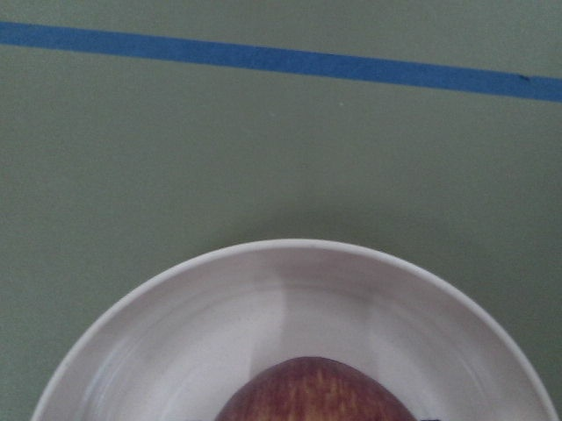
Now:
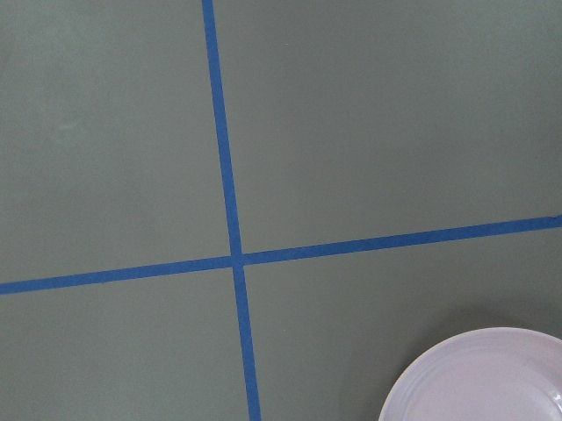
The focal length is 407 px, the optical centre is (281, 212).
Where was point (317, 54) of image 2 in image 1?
out of view
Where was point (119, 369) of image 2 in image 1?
out of view
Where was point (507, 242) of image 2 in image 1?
[424, 101]
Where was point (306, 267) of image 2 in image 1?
[30, 64]
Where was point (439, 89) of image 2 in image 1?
out of view
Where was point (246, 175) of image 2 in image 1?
out of view
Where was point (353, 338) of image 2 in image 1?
[85, 219]
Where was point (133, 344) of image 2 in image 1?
out of view
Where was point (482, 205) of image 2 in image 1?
[395, 20]
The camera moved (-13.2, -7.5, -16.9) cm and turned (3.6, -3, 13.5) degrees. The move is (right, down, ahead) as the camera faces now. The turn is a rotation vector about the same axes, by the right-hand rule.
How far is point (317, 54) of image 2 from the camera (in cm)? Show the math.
In image 1: out of view, so can't triangulate
Depth ≈ 36.4 cm
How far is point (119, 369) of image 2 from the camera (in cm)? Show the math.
In image 1: out of view, so can't triangulate
Depth ≈ 36.1 cm
